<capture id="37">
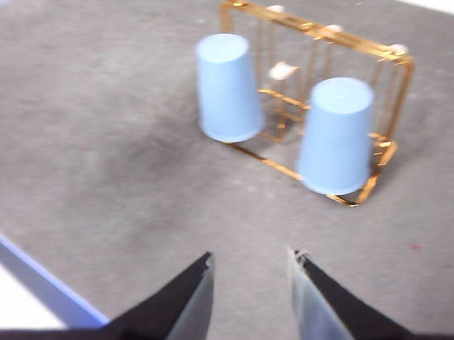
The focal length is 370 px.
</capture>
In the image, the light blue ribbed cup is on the right.
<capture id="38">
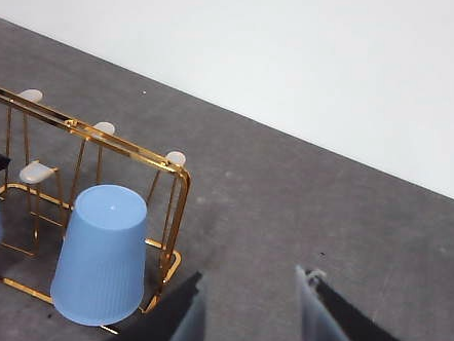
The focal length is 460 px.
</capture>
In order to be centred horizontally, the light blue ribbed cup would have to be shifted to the right.
